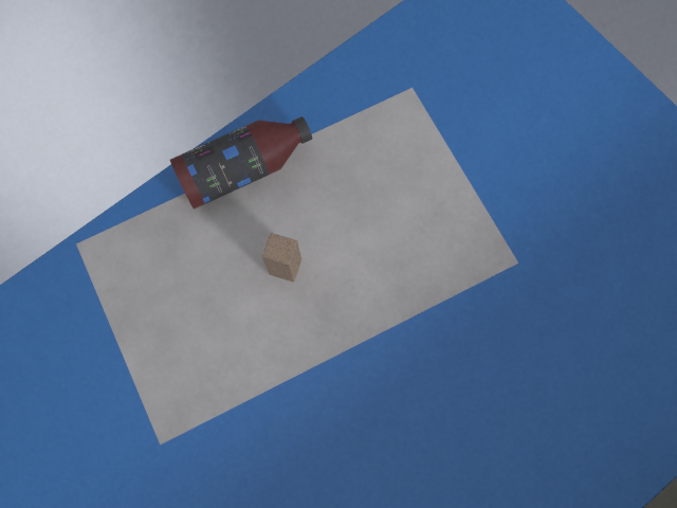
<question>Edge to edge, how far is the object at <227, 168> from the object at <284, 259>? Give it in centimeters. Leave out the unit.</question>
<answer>8</answer>
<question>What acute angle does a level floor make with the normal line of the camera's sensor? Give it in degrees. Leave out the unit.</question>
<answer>73</answer>
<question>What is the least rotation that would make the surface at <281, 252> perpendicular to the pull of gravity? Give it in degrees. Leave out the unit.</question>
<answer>0</answer>
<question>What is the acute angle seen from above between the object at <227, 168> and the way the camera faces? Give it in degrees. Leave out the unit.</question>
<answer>67</answer>
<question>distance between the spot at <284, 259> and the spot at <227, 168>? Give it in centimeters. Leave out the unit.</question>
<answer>13</answer>
